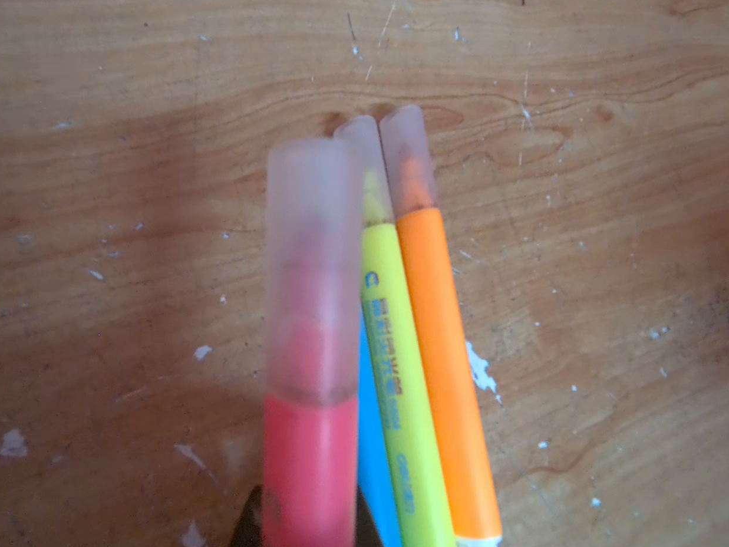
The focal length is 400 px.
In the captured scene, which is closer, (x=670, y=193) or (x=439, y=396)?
(x=439, y=396)

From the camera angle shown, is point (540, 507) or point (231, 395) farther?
point (540, 507)

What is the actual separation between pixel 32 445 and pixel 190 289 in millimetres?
54

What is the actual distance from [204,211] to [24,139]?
2.15 inches

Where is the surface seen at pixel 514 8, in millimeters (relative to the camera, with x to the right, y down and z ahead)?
(67, -115, 201)

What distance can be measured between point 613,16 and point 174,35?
0.22 metres

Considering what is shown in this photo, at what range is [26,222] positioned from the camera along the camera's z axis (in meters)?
0.10

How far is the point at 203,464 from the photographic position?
0.10m

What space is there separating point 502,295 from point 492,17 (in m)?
0.12

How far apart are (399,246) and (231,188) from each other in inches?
2.29

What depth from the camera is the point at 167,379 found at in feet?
0.34

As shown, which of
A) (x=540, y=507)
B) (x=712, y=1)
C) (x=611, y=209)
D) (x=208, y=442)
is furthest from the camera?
(x=712, y=1)

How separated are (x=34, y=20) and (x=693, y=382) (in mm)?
276

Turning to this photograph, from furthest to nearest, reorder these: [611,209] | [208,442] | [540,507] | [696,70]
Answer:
[696,70] > [611,209] > [540,507] > [208,442]

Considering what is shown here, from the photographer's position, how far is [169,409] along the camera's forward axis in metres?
0.10

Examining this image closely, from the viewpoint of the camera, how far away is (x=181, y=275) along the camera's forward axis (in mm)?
111

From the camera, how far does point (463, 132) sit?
171 millimetres

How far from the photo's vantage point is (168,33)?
12.6cm

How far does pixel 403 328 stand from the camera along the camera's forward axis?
0.406ft

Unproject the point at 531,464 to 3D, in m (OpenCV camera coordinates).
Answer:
(0.056, 0.062, 0.148)

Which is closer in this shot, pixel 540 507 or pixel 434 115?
pixel 540 507

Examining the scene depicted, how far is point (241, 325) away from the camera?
0.12 metres

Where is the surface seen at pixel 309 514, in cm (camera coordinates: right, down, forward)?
(-0.8, 3.2, 5.5)
